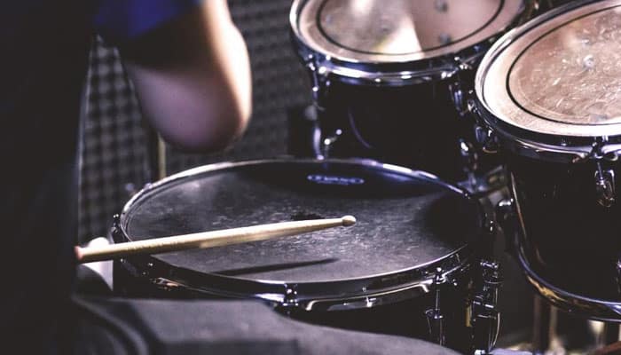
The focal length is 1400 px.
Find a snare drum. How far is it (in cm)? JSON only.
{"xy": [326, 266], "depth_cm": 136.5}
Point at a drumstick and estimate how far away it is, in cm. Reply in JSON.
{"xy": [208, 240], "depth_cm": 134.2}
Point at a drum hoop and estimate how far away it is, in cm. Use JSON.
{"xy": [301, 289], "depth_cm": 130.9}
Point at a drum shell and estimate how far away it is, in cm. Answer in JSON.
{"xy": [337, 319], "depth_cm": 132.8}
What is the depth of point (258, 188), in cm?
160.0
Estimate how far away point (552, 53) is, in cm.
162.2
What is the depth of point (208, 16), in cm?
100.4
